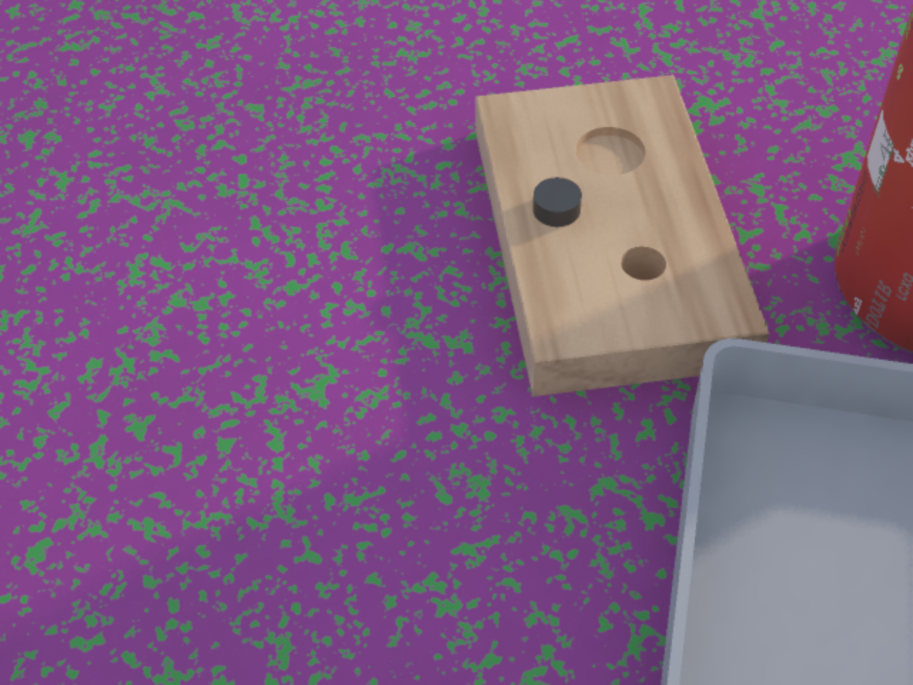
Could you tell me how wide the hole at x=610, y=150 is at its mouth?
~0.9 in
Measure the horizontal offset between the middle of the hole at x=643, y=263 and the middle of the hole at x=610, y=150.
~1.9 in
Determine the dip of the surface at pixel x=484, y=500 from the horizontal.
~0 deg
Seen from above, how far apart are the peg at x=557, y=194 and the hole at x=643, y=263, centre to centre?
~1.3 in
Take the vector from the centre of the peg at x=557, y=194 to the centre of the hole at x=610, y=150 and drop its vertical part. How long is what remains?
~1.2 in
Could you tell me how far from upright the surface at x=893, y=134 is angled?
~0 deg
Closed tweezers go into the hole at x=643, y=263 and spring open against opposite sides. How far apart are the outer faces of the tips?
~0.5 in
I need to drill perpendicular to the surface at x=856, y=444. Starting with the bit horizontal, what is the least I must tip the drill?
~90 deg
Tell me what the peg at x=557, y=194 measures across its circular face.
~0.6 in
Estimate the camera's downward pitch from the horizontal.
~52 deg
